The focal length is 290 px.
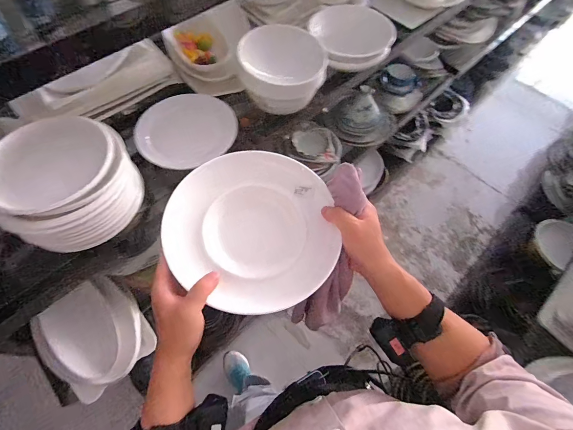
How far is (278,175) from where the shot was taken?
18.88 inches

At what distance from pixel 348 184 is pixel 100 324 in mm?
805

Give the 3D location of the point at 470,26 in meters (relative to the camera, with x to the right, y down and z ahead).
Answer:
(1.035, -1.061, 1.654)

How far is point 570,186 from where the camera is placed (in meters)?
1.63

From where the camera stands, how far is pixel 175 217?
41.2 cm

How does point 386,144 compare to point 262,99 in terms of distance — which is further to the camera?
point 386,144

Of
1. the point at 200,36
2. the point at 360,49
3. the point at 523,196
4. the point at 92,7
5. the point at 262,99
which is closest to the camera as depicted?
the point at 92,7

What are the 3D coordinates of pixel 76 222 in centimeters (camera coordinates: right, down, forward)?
(-40.3, 1.4, 56.6)

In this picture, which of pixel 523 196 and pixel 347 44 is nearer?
pixel 347 44

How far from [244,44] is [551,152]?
7.394 feet

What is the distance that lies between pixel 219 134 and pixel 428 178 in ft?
5.43

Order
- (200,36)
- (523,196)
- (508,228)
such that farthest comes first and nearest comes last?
(523,196) → (508,228) → (200,36)

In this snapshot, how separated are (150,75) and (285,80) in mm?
392

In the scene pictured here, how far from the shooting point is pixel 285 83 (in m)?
0.75

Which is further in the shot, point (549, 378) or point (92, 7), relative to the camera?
point (549, 378)

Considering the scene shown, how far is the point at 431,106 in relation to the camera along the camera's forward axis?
1.95m

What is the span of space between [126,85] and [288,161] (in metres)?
0.62

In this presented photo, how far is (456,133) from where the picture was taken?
6.701 feet

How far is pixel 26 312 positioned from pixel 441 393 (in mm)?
1479

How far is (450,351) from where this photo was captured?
41.6cm

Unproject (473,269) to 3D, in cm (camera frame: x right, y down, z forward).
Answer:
(104.1, 30.3, 163.8)

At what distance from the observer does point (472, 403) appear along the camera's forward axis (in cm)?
34.5

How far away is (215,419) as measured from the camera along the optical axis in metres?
0.35
